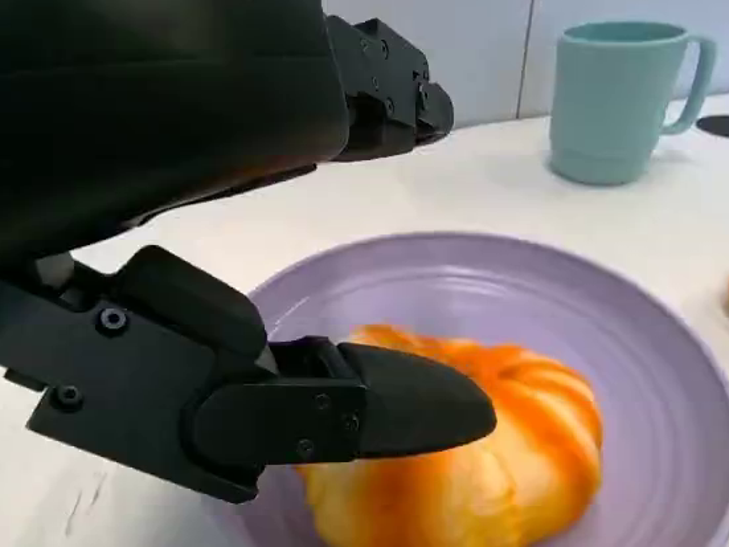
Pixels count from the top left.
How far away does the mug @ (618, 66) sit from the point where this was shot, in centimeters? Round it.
29 centimeters
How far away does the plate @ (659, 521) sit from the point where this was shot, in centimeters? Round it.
16 centimeters
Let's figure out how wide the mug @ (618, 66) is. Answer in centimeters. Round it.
9 centimeters
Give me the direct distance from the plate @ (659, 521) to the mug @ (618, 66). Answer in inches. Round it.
10 inches
